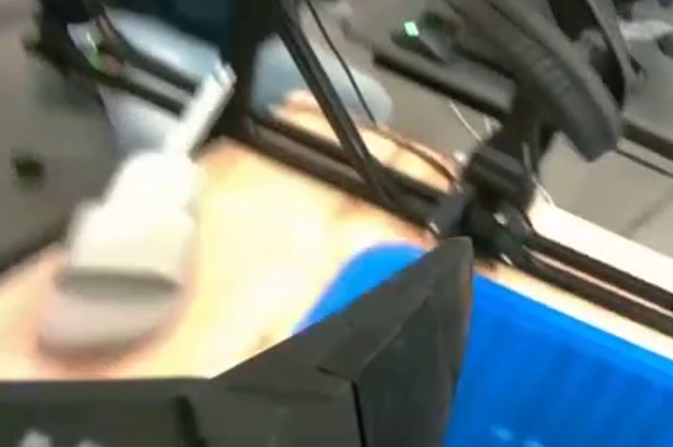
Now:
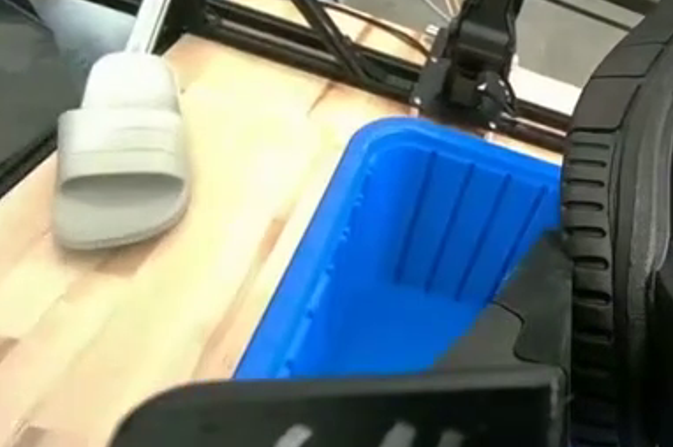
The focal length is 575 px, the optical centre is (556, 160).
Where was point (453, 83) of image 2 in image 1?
[472, 212]
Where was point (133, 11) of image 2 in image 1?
[182, 116]
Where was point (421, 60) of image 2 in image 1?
[445, 185]
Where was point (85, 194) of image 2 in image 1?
[78, 290]
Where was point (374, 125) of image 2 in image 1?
[373, 250]
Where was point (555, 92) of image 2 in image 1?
[581, 231]
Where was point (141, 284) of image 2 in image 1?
hidden
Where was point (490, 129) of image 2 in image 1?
[502, 262]
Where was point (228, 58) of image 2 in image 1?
[259, 167]
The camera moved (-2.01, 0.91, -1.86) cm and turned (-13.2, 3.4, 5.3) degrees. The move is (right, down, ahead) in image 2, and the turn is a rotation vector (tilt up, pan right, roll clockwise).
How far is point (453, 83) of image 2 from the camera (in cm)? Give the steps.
In image 1: (472, 212)
Lens distortion: small
Corrected for the turn = (472, 212) rotated by (13.2, -3.4, -5.3) degrees = (435, 88)
Parallax in x = 435 - 453 = -18 px
Pixels from centre = 435 - 556 = -121 px
Depth = (focal length · move right - pixels from centre · move ahead) / parallax = (575 · (-2.01) - (-121) · (-1.86)) / (-18) = (-1155.75 - 225.06) / (-18) = -1380.81 / (-18) = 76.7 cm
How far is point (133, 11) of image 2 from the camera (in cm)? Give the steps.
In image 1: (182, 116)
Lens distortion: too large to triangulate
Estimated depth ≈ 72.6 cm
